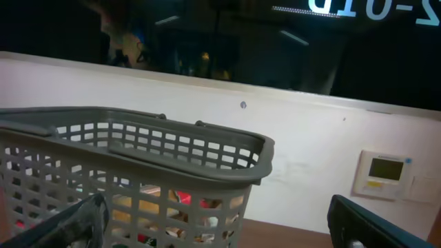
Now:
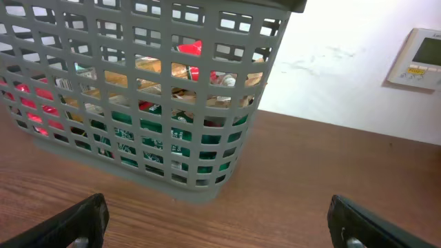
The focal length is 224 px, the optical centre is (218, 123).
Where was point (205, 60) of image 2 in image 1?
[187, 225]
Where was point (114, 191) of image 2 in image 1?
out of view
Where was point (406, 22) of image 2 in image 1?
[355, 145]
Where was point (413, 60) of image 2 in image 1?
[369, 175]
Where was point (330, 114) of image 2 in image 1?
[309, 221]
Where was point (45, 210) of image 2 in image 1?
out of view
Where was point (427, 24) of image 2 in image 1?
[371, 147]
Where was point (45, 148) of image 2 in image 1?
out of view
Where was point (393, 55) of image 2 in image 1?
[352, 170]
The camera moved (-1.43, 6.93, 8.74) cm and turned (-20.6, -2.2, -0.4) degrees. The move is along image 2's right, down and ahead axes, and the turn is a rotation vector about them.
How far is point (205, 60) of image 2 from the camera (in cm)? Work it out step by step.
Match in image 1: (187, 225)
Lens distortion: small
With the camera's turn undone = (187, 225) rotated by (20.6, 2.2, 0.4) degrees = (198, 138)
Parallax in y = 138 − 60 = 78 px
Pixels from centre = 138 − 123 = 15 px
Depth = (focal length × move down − pixels from centre × move ahead) / parallax = (224 × 6.93 − 15 × 8.74) / 78 = (1552.32 − 131.1) / 78 = 1421.22 / 78 = 18.2 cm
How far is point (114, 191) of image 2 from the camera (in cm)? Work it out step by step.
Match in image 1: out of view, so can't triangulate
Depth by eye ≈ 30.5 cm
